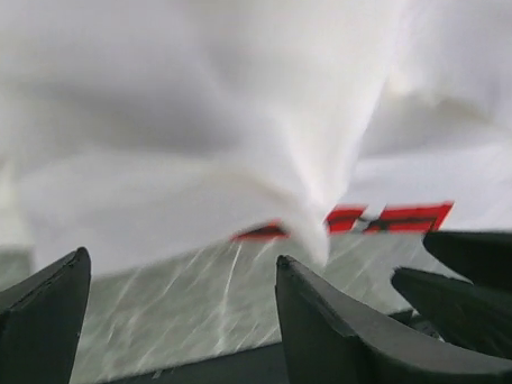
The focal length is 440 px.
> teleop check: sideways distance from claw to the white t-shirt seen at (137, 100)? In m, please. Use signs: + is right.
-0.023
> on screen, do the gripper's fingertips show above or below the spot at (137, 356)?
above
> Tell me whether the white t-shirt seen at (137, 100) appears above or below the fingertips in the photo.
above
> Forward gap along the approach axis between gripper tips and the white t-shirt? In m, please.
0.080
